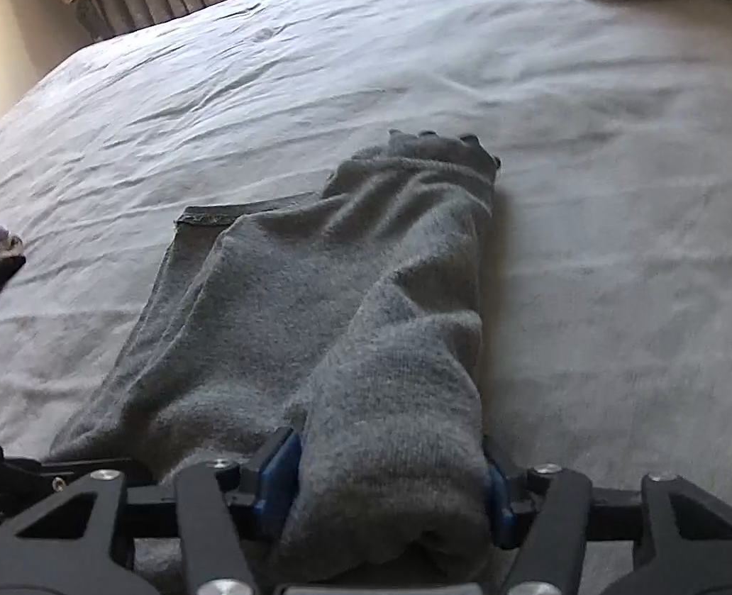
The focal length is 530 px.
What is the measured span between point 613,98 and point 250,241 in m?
0.265

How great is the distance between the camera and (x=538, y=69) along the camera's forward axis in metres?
0.382

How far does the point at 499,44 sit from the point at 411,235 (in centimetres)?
34.8

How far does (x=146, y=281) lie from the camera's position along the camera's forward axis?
30.7 centimetres

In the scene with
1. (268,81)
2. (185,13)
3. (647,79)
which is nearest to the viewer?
(647,79)

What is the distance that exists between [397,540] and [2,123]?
61.92 inches

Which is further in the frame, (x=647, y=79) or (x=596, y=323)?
(x=647, y=79)

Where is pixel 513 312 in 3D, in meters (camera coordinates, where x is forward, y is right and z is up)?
(0.200, 0.058, -0.006)

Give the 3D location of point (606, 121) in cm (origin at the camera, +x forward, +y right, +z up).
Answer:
(30.0, 15.3, 11.4)

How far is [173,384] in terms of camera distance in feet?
0.571

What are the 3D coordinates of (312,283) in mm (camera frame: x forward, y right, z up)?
(203, -21, 6)

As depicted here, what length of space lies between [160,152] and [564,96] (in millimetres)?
370

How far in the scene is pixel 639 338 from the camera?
0.174m

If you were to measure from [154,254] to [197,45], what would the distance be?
2.492 feet

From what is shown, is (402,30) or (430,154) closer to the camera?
(430,154)

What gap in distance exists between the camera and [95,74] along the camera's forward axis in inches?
45.15

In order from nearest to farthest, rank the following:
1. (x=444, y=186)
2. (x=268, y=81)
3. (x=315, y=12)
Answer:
(x=444, y=186) < (x=268, y=81) < (x=315, y=12)

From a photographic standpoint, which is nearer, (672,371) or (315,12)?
(672,371)

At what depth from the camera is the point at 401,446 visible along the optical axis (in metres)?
0.105

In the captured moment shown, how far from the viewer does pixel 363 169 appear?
0.238 m

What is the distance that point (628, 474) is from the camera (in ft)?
0.454

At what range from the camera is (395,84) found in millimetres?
425

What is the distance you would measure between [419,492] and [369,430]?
0.019 meters
